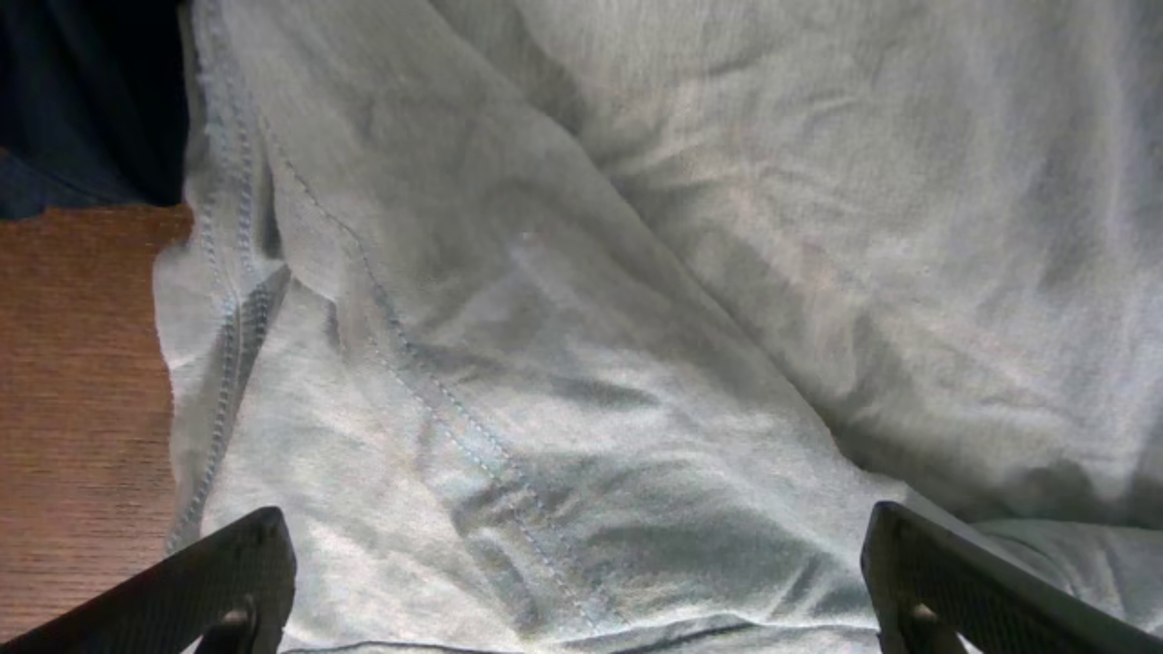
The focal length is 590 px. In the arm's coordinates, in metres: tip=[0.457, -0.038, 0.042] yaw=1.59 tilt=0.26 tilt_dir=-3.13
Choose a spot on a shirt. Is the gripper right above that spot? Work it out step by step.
Shirt: pixel (691, 327)
Going straight down, the gripper lands at: (578, 445)
Offset right in the image ≈ 0.025 m
Offset up in the image ≈ 0.027 m
Image right, in the arm's axes = (cos(yaw), sin(yaw)) = (cos(1.59), sin(1.59)) = (-0.019, 1.000)
Image up, in the arm's axes = (-sin(yaw), cos(yaw)) = (-1.000, -0.019)
Move = offset right · image right + offset up · image up = 0.025 · (-0.019, 1.000) + 0.027 · (-1.000, -0.019) = (-0.027, 0.024) m
New position = tip + move = (0.457, -0.038) + (-0.027, 0.024) = (0.430, -0.014) m
Length of the move = √((-0.027)² + 0.024²) = 0.036 m
Lined up (within 0.02 m)? 0.036 ≥ 0.02, so no
